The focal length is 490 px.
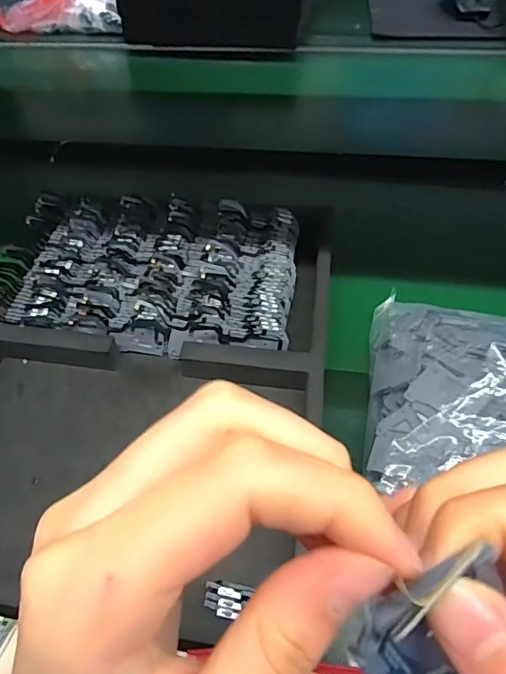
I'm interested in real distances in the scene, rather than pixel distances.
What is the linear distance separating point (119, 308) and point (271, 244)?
0.527 feet

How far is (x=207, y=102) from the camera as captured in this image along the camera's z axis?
0.968 m

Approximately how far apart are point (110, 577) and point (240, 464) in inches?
1.13

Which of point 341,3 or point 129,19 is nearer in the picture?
point 129,19

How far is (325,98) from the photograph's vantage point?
3.111 ft

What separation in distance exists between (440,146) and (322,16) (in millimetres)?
310

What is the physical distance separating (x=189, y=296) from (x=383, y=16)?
29.04 inches

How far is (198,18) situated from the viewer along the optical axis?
84.1cm

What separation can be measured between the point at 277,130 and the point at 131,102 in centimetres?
27.5

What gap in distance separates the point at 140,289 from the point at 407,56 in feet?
2.217

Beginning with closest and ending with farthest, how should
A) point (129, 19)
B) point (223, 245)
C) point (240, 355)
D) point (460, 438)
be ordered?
point (460, 438) < point (240, 355) < point (223, 245) < point (129, 19)

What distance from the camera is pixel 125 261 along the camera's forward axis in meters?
0.478

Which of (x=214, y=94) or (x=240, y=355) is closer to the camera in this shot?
(x=240, y=355)

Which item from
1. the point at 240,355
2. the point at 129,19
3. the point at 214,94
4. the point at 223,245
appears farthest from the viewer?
the point at 214,94

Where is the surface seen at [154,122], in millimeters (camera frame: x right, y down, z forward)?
(-193, -403, 987)

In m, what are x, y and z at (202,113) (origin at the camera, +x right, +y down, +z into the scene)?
(-0.099, -0.410, 0.978)

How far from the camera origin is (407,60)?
888 millimetres

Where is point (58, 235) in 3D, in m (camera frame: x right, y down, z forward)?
(-0.196, -0.101, 0.496)

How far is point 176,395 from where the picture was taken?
1.359 ft

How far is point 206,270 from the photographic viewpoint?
0.463 meters

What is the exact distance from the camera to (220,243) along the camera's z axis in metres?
0.492

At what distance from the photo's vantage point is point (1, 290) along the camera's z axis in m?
0.450

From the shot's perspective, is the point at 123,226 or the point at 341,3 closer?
the point at 123,226
